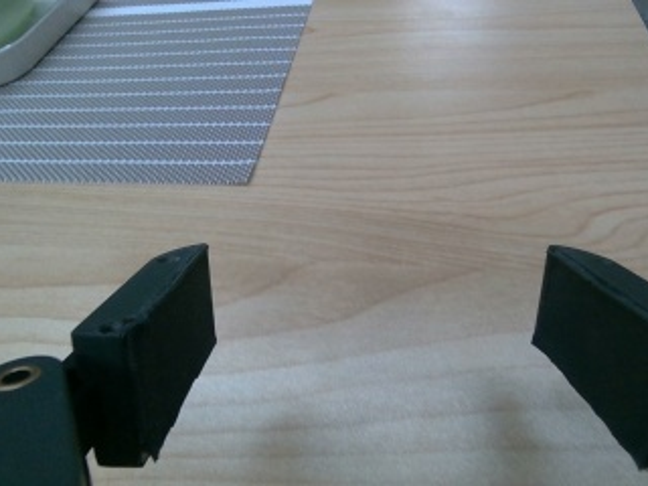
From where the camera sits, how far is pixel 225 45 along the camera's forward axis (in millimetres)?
250

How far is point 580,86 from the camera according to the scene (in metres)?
0.190

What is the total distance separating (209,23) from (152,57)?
0.142ft

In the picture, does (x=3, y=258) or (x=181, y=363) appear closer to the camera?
(x=181, y=363)

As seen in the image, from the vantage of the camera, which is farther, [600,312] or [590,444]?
[590,444]

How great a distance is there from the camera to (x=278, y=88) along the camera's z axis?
0.218 m

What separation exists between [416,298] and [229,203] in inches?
3.24

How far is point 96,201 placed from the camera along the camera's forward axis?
0.610 ft

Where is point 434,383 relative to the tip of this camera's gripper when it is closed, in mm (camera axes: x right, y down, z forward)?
(18, 33, 11)

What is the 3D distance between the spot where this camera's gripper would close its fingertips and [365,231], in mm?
47

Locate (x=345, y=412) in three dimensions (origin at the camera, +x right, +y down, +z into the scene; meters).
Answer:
(0.006, 0.047, 0.121)

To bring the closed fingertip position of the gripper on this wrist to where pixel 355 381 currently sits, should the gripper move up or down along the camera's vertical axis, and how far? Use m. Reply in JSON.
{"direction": "down", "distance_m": 0.033}

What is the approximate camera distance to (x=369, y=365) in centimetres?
12.8

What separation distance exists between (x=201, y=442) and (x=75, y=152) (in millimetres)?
153

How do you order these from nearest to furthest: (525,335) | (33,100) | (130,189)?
(525,335), (130,189), (33,100)

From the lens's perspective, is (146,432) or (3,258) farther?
(3,258)

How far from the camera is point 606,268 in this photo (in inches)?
3.15

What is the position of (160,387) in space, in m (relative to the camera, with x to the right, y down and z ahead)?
(-0.026, 0.024, 0.072)

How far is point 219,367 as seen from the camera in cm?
13.5

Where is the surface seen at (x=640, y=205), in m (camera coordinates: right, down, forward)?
(0.110, -0.013, 0.148)

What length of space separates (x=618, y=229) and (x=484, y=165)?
0.051 metres

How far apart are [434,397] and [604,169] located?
0.110 metres

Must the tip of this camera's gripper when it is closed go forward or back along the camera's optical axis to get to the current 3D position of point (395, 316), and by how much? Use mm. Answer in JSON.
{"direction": "forward", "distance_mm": 24}

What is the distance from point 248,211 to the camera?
171 mm

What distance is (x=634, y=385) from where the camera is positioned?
68mm

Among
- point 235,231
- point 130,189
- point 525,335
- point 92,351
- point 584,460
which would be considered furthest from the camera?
point 130,189

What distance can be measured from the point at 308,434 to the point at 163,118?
0.165m
